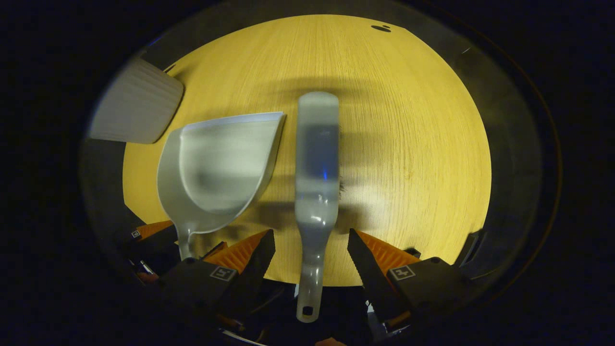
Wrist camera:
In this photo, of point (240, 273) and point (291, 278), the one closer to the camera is point (240, 273).
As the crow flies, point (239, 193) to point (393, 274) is 0.189 m.
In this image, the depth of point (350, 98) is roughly 0.177 m.
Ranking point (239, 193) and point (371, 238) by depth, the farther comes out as point (239, 193).
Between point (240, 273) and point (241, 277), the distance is 0.004 m.
